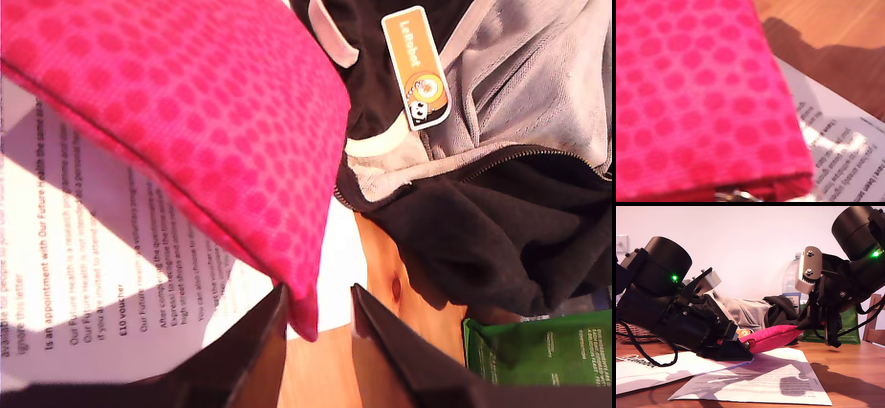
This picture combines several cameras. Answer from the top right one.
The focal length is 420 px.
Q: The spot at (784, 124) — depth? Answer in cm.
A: It's roughly 10.9 cm from the lens.
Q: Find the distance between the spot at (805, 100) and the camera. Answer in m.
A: About 0.219 m from the camera.
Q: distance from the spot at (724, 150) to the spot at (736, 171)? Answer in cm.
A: Around 0.6 cm, point to point.
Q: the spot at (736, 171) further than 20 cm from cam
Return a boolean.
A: false
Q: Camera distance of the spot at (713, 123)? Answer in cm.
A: About 10.8 cm.
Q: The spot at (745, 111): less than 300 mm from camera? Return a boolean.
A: true
